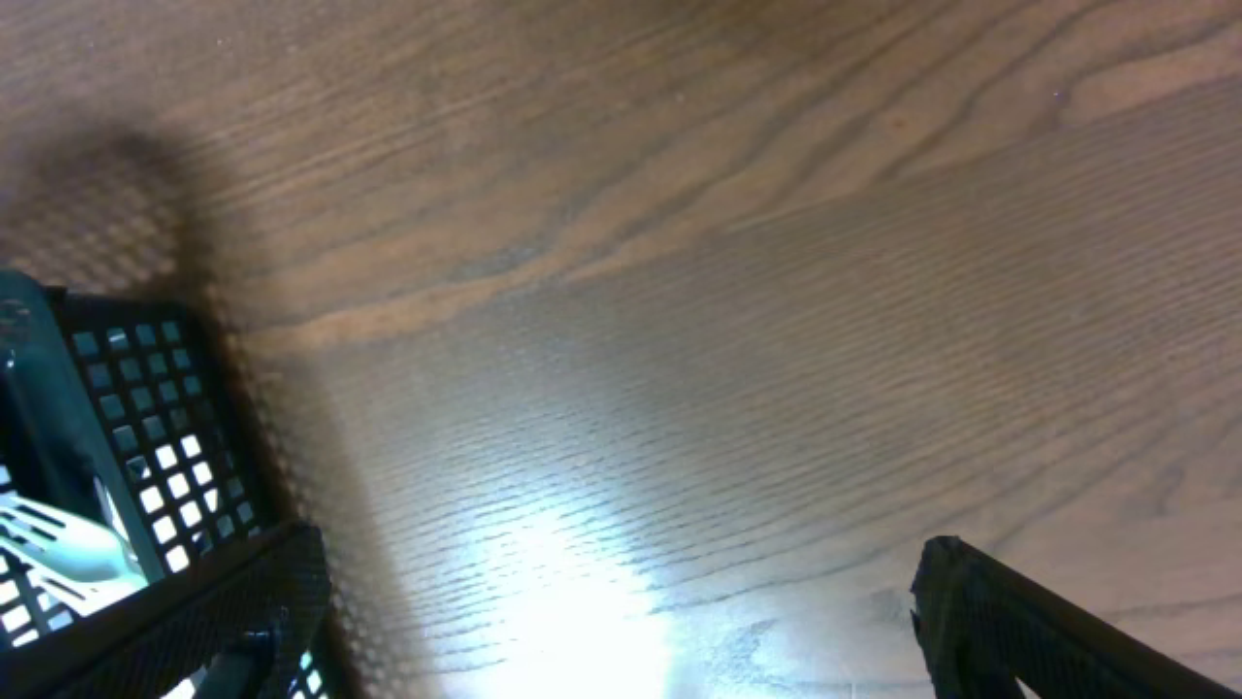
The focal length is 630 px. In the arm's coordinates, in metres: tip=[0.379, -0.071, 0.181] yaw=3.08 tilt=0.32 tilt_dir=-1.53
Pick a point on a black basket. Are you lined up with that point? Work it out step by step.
Black basket: at (187, 486)
Where the gripper would land: (632, 378)
Error right in the picture ≈ -0.175 m
Error up in the picture ≈ -0.037 m
Picture right, in the arm's axes = (cos(yaw), sin(yaw)) = (cos(3.08), sin(3.08)) = (-0.998, 0.062)
Picture up, in the arm's axes = (-sin(yaw), cos(yaw)) = (-0.062, -0.998)
Move = error right × picture right + error up × picture up = -0.175 × (-0.998, 0.062) + (-0.037) × (-0.062, -0.998) = (0.177, 0.026) m
Goal = tip + move = (0.379, -0.071) + (0.177, 0.026) = (0.556, -0.045) m
Distance to move = √(0.177² + 0.026²) = 0.179 m
Lined up (within 0.02 m)? 0.179 ≥ 0.02, so no
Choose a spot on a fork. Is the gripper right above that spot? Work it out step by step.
Fork: at (84, 562)
Where the gripper would land: (632, 378)
Error right in the picture ≈ -0.246 m
Error up in the picture ≈ -0.083 m
Picture right, in the arm's axes = (cos(yaw), sin(yaw)) = (cos(3.08), sin(3.08)) = (-0.998, 0.062)
Picture up, in the arm's axes = (-sin(yaw), cos(yaw)) = (-0.062, -0.998)
Move = error right × picture right + error up × picture up = -0.246 × (-0.998, 0.062) + (-0.083) × (-0.062, -0.998) = (0.251, 0.068) m
Goal = tip + move = (0.379, -0.071) + (0.251, 0.068) = (0.630, -0.003) m
Distance to move = √(0.251² + 0.068²) = 0.260 m
Lined up (within 0.02 m)? 0.260 ≥ 0.02, so no
